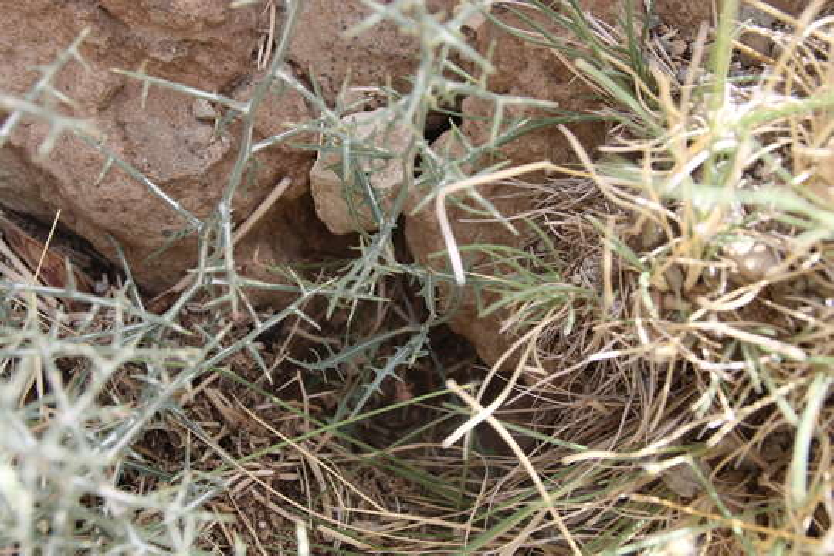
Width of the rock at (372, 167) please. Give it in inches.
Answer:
About 1.7 inches.
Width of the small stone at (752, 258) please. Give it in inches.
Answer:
About 0.9 inches.
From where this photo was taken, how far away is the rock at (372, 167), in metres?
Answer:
About 0.666 metres.
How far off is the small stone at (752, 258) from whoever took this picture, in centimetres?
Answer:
About 57.6 centimetres.
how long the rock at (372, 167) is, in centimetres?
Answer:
About 6.6 centimetres.
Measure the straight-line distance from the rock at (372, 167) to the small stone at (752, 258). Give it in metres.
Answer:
About 0.192 metres.
